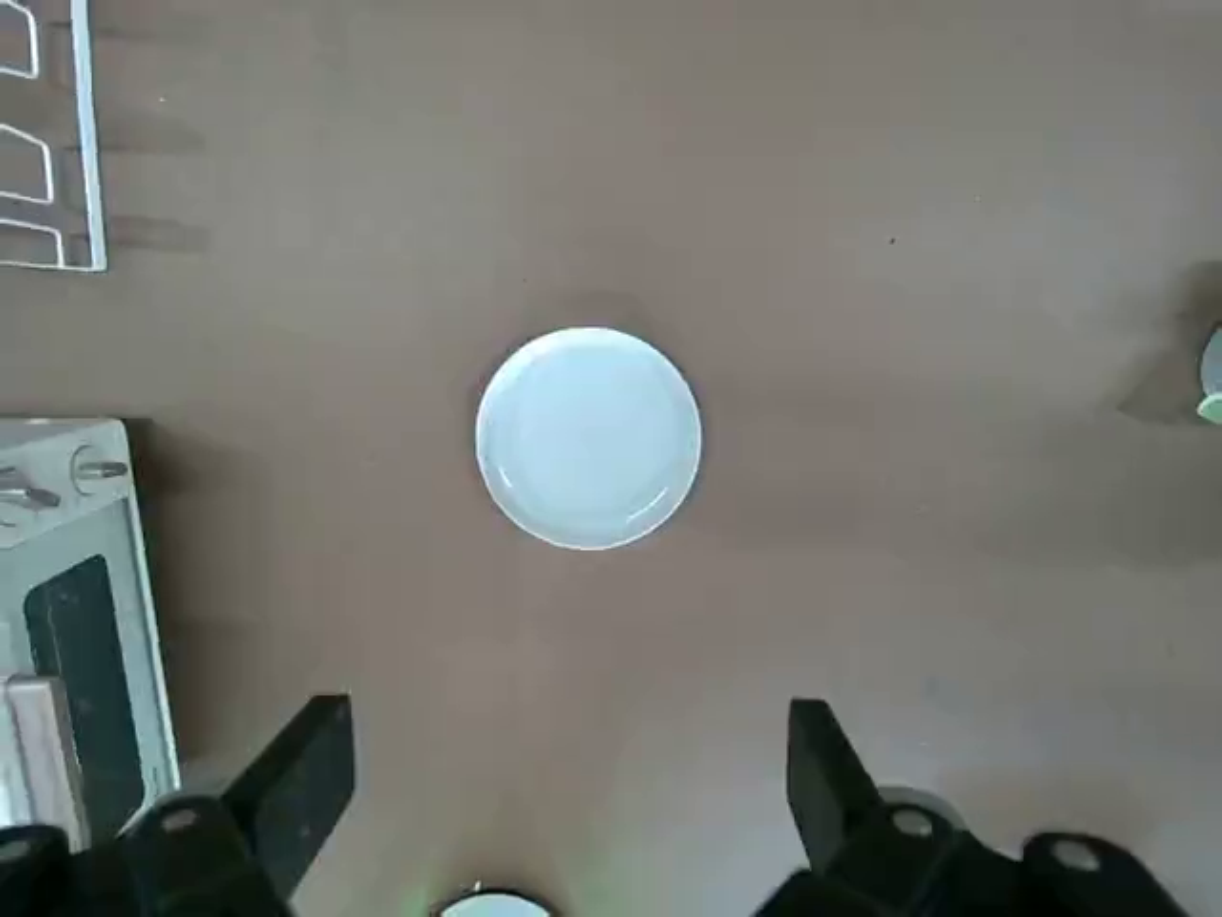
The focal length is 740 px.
To fit around the plate at (587, 421), the fingers should spread 18.6cm.
In camera coordinates, the plate at (587, 421) has a depth of 61.6cm.
